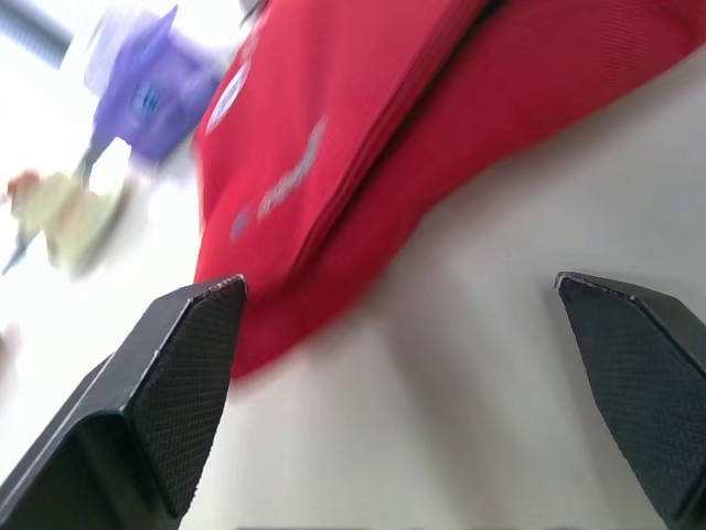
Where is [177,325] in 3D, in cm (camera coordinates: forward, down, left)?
(6.7, 1.0, 2.8)

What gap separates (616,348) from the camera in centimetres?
7.7

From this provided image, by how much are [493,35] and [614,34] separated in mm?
25

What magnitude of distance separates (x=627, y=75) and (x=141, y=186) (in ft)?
1.298

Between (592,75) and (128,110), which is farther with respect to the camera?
(128,110)

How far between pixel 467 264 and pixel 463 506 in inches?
2.43

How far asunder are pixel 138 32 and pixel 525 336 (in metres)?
0.405

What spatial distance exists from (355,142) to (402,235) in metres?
0.029

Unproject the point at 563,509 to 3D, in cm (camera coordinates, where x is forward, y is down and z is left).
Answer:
(8.2, 4.8, -4.1)

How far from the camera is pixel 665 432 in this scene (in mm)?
65

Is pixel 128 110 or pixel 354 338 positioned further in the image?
pixel 128 110

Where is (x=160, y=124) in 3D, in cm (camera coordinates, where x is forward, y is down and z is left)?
(39.2, -12.9, 17.9)

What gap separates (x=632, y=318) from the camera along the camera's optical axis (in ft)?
0.238

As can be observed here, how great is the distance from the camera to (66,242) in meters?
0.406

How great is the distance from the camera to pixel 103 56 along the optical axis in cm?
37.4

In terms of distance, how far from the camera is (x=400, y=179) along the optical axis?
4.26 inches

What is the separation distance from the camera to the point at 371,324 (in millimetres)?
135

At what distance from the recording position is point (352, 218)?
11.3 cm

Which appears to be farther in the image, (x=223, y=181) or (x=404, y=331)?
(x=223, y=181)

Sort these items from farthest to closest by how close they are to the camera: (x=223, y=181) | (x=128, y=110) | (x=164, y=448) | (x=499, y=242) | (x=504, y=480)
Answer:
(x=128, y=110)
(x=223, y=181)
(x=499, y=242)
(x=504, y=480)
(x=164, y=448)

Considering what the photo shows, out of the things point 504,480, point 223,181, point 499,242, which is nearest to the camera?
point 504,480

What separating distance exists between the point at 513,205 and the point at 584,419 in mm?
59

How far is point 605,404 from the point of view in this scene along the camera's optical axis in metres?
0.080
